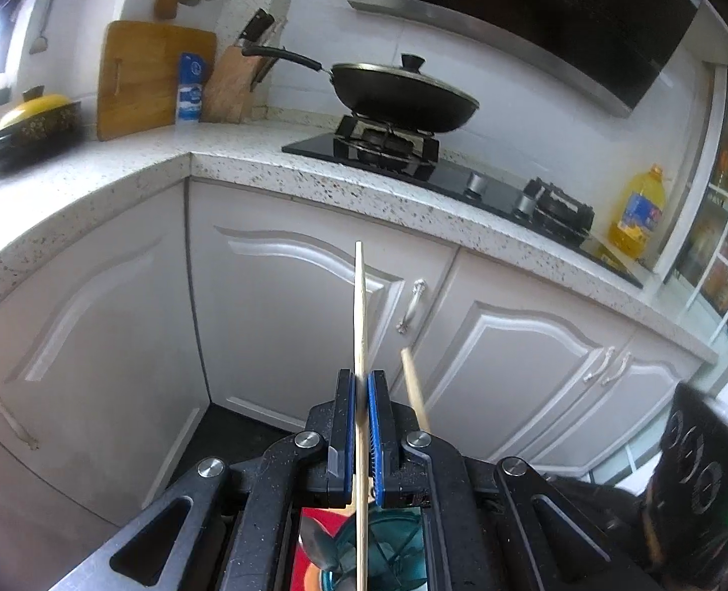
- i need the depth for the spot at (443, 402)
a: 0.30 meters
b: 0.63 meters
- b
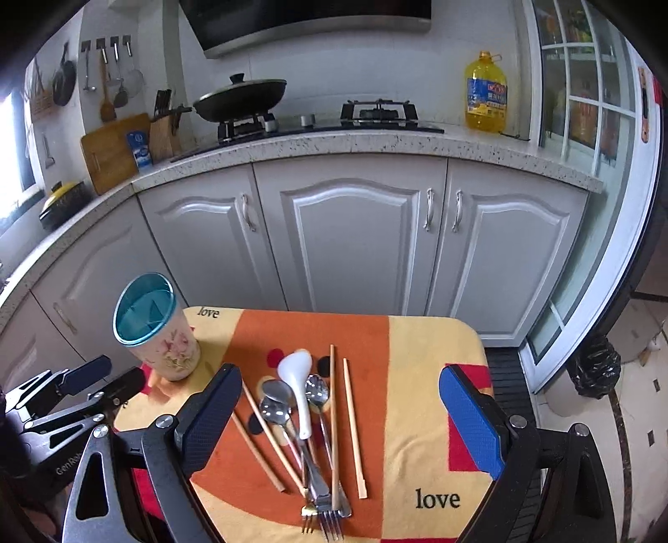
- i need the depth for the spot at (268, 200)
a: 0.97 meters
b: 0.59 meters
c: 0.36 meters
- b
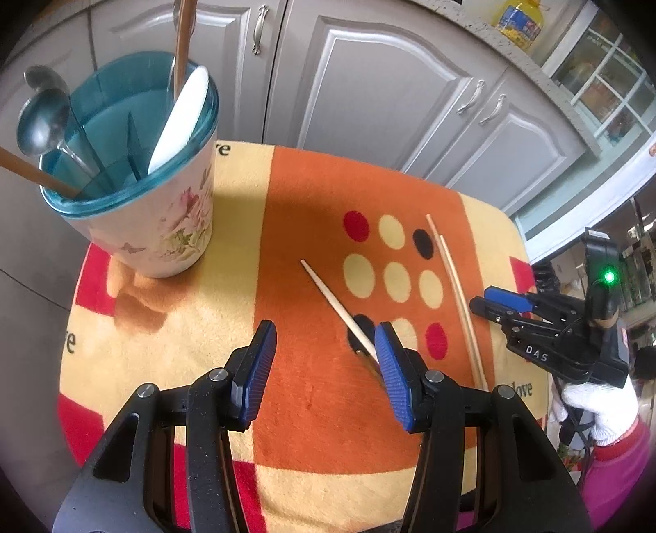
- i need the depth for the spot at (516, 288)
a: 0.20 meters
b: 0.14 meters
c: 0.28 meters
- c
